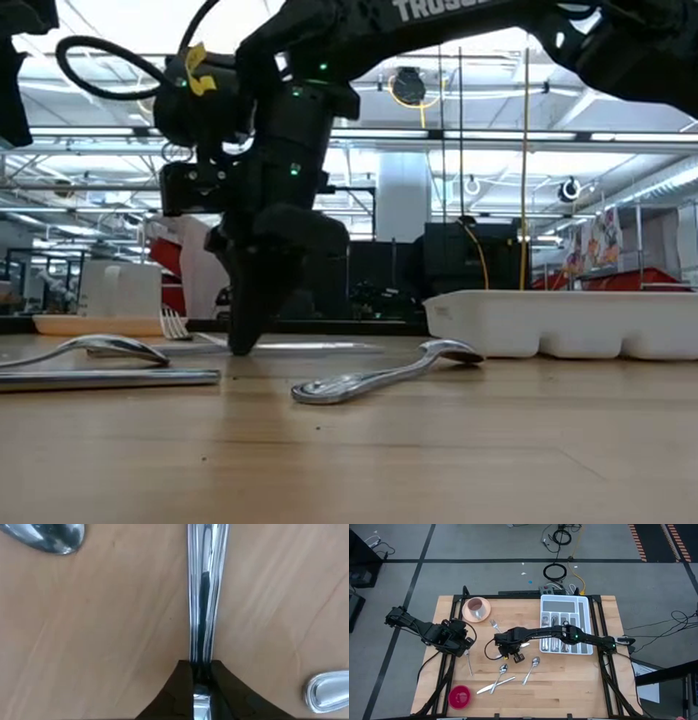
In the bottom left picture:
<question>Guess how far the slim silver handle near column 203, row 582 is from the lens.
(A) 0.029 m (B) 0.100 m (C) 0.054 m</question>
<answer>(B)</answer>
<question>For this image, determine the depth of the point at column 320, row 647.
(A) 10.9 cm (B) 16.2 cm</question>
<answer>(A)</answer>
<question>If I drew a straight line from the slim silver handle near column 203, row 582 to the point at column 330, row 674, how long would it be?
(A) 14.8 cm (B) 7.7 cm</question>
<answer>(B)</answer>
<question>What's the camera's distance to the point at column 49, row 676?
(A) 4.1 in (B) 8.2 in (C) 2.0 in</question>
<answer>(A)</answer>
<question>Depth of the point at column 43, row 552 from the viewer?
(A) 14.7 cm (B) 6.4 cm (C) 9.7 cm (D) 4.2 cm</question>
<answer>(C)</answer>
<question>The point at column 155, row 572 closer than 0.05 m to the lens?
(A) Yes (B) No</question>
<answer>(B)</answer>
